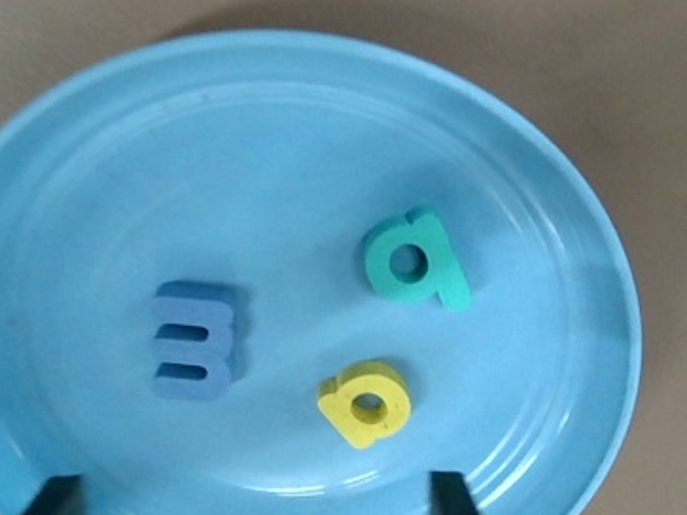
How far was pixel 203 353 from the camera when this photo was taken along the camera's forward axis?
213 mm

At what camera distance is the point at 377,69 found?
167 mm

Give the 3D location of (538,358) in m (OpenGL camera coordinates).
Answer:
(0.057, -0.029, -0.219)

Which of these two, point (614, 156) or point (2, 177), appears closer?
point (2, 177)

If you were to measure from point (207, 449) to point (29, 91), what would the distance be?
0.399 ft

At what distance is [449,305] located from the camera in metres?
0.207

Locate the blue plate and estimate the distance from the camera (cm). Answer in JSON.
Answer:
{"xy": [35, 233], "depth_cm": 19.5}

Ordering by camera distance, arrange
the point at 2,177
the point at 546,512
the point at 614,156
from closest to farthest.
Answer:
the point at 2,177 → the point at 614,156 → the point at 546,512

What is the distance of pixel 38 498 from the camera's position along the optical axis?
0.141 metres

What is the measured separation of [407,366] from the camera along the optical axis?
222 millimetres

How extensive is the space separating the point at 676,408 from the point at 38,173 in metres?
0.203

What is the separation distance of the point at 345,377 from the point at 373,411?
0.052ft

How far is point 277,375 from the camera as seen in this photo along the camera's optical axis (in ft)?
0.731

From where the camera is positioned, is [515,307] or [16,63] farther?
[515,307]

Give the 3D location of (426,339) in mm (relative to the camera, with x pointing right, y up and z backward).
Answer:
(24, -24, -218)

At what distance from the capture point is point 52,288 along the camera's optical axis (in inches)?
8.06

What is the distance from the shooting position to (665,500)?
0.255 metres

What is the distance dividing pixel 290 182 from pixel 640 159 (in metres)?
0.095
